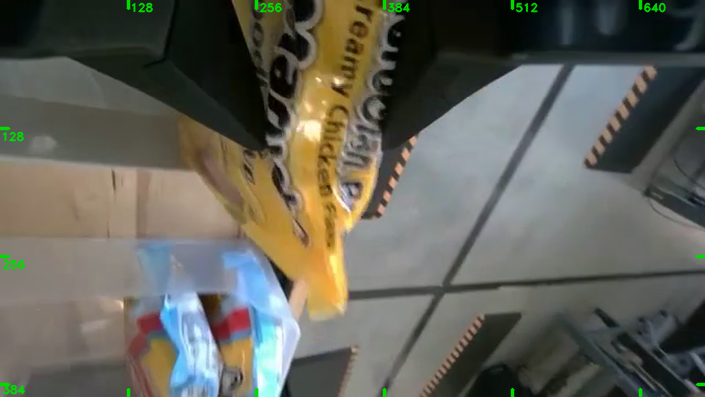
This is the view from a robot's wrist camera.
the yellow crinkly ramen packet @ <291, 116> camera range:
0.088 metres
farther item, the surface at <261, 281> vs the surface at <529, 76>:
the surface at <529, 76>
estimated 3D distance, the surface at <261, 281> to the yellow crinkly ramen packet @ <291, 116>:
0.176 metres
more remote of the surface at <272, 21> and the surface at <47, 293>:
the surface at <47, 293>
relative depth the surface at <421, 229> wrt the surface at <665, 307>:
-2.113 metres
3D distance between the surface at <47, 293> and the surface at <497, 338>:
2.977 metres
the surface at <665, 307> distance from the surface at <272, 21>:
5.168 metres
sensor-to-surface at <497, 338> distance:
2.675 metres
